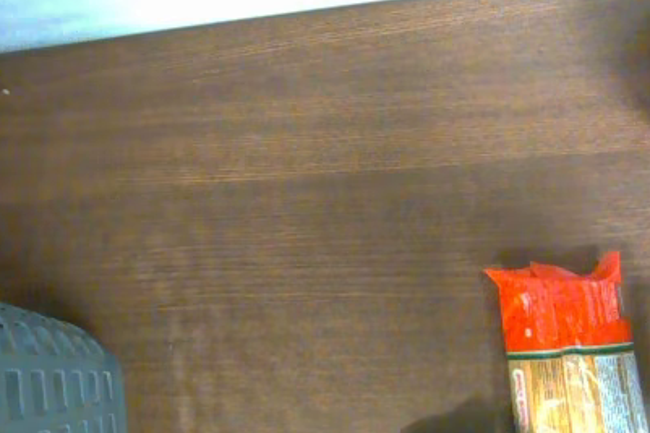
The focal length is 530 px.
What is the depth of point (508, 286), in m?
0.375
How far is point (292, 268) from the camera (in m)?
0.430
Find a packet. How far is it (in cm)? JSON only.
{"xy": [564, 326], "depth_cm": 35.1}
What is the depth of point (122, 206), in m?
0.464
